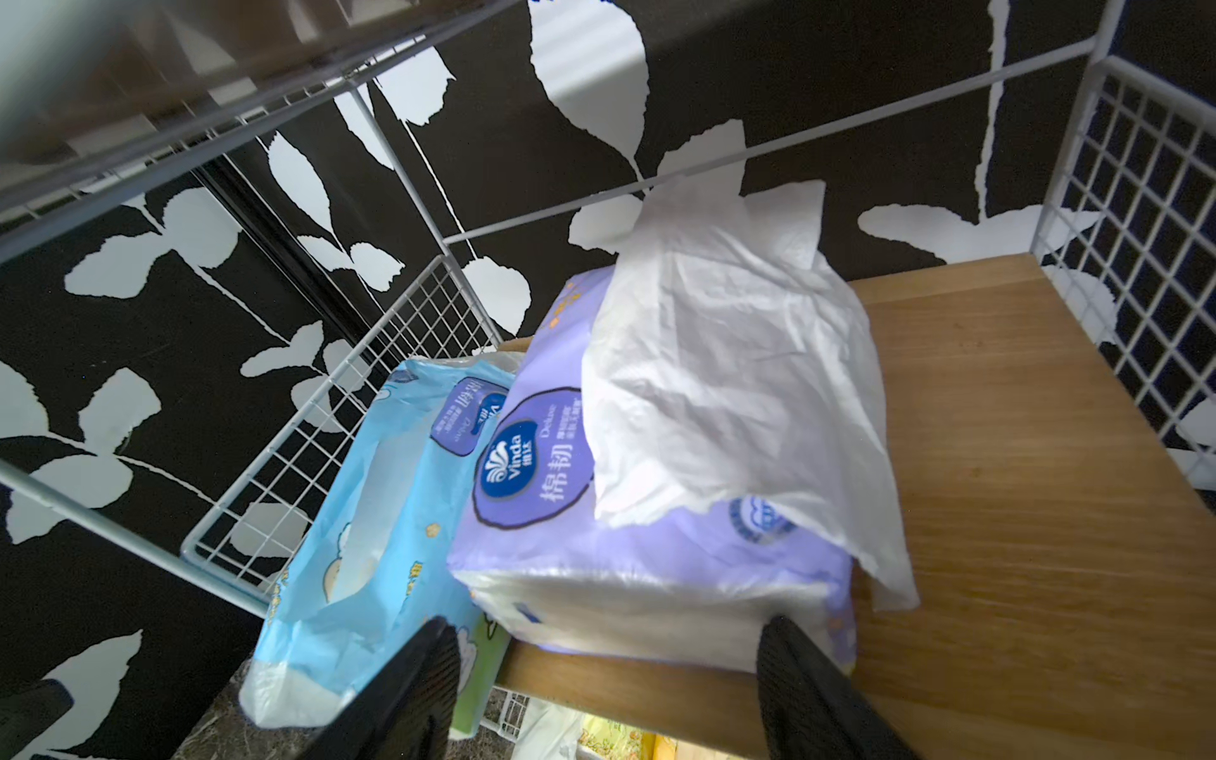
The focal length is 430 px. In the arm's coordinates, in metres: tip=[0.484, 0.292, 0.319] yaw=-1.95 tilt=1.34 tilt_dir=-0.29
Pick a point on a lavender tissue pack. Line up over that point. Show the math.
Lavender tissue pack: pixel (673, 589)
Going straight down, the gripper lands at: (663, 706)
Error right in the image: about 0.016 m
Error up in the image: about 0.006 m
Image right, in the arm's axes = (cos(yaw), sin(yaw)) = (cos(-1.95), sin(-1.95)) = (-0.370, -0.929)
Image up, in the arm's axes = (-sin(yaw), cos(yaw)) = (0.929, -0.370)
Move = error right * image right + error up * image up = 0.016 * (-0.370, -0.929) + 0.006 * (0.929, -0.370) = (0.000, -0.017) m
Goal = tip + move = (0.484, 0.292) + (0.000, -0.017) = (0.484, 0.275) m
Length of the move = sqrt(0.000^2 + (-0.017)^2) = 0.017 m
Lined up before moving (within 0.02 m)? 0.017 < 0.02, so yes
